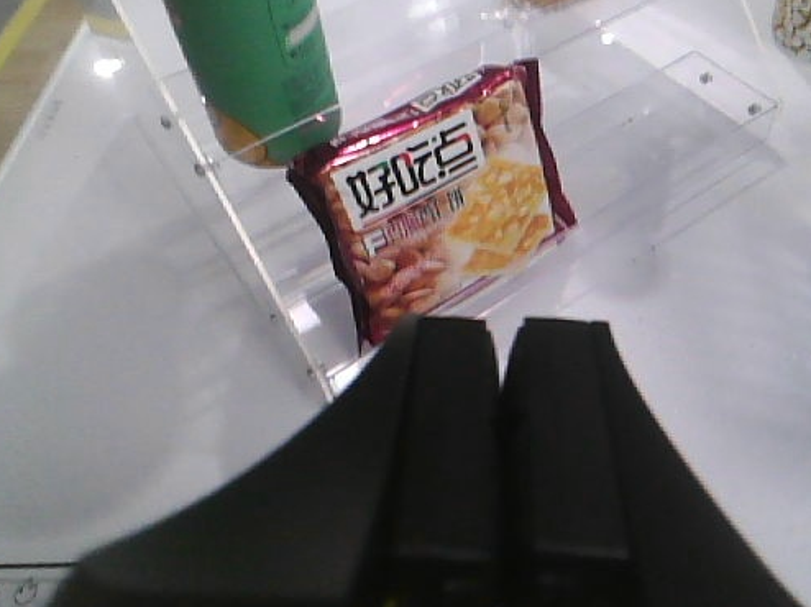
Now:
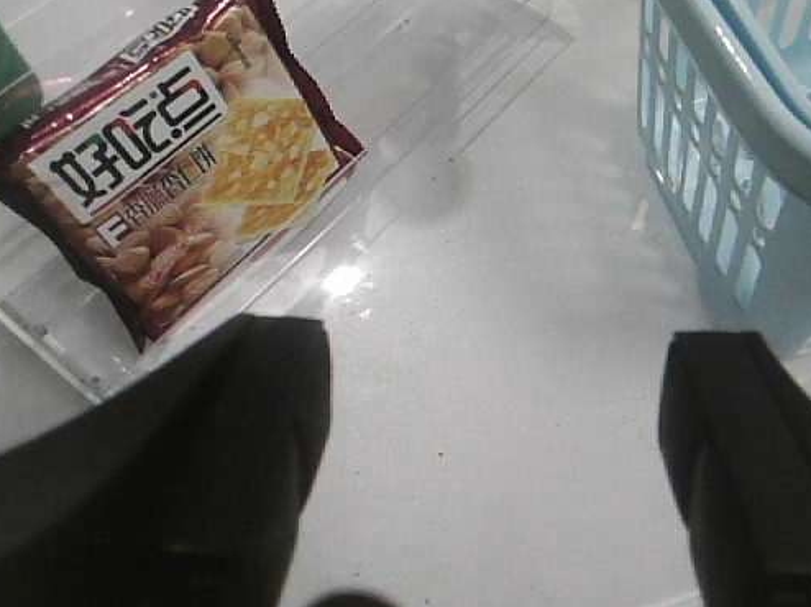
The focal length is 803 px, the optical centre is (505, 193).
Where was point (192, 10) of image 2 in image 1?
[476, 77]
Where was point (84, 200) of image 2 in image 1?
[361, 212]
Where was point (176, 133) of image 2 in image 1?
[442, 174]
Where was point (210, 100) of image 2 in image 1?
[473, 153]
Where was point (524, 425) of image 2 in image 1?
hidden
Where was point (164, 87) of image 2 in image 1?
[444, 135]
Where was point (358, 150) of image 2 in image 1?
[572, 221]
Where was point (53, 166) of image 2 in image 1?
[348, 180]
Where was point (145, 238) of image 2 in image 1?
[394, 255]
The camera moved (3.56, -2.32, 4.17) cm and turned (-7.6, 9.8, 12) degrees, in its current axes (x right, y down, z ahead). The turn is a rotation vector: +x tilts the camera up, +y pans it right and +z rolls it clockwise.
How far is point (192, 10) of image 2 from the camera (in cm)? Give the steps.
Match in image 1: (476, 77)
Lens distortion: small
With the camera's turn undone = (476, 77) rotated by (7.6, -9.8, -12) degrees = (298, -14)
Disparity in x = 298 - 192 = 106 px
Pixels from centre = 298 - 505 = -207 px
Depth = (focal length * move right - pixels from centre * move ahead) / disparity = (803 * 3.56 - (-207) * 4.17) / 106 = (2858.68 - (-863.19)) / 106 = 3721.87 / 106 = 35.1 cm
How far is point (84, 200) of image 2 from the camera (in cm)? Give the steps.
Match in image 1: (361, 212)
Lens distortion: small
With the camera's turn undone = (361, 212) rotated by (7.6, -9.8, -12) degrees = (210, 150)
Disparity in x = 210 - 84 = 126 px
Pixels from centre = 210 - 505 = -295 px
Depth = (focal length * move right - pixels from centre * move ahead) / disparity = (803 * 3.56 - (-295) * 4.17) / 126 = (2858.68 - (-1230.15)) / 126 = 4088.83 / 126 = 32.5 cm
